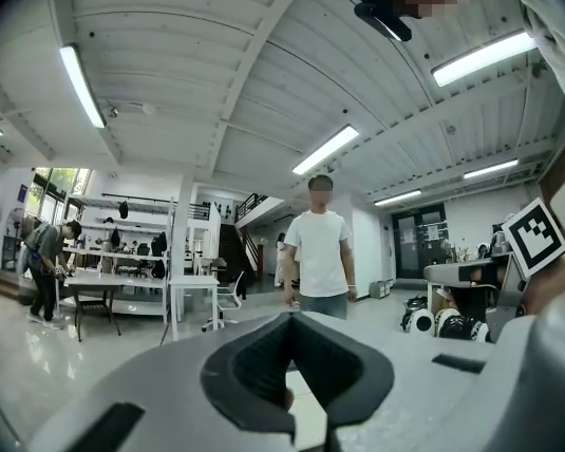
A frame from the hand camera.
Prompt: The bystander seen at (320,251): less than 200 cm from camera?
Response: Yes

Prompt: From where the camera stands, is the point at (173,168) or the point at (361,297) closer?
Response: The point at (173,168)

Prompt: What's the camera depth reading for the point at (175,139)?
Response: 215 cm

Prompt: For this image, determine the depth of the point at (236,138).
Response: 232 cm

Prompt: What's the difference between how far the point at (270,252) is and how far the point at (378,129) is from the camera?
Response: 366 cm

